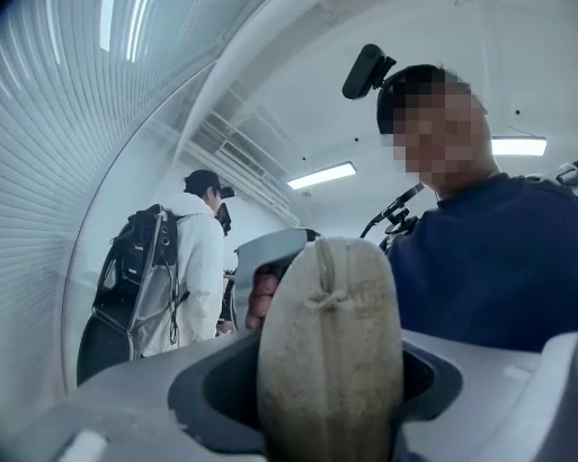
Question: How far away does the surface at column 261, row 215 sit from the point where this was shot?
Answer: 408.2 cm from the camera.

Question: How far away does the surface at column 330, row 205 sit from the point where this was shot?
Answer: 390.1 cm from the camera.

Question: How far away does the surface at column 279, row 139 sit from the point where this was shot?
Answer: 277.2 cm from the camera.

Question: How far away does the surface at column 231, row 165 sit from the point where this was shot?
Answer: 288.6 cm from the camera.

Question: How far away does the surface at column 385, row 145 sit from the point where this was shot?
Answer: 212.5 cm from the camera.

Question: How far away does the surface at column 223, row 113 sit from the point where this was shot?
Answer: 254.5 cm from the camera.

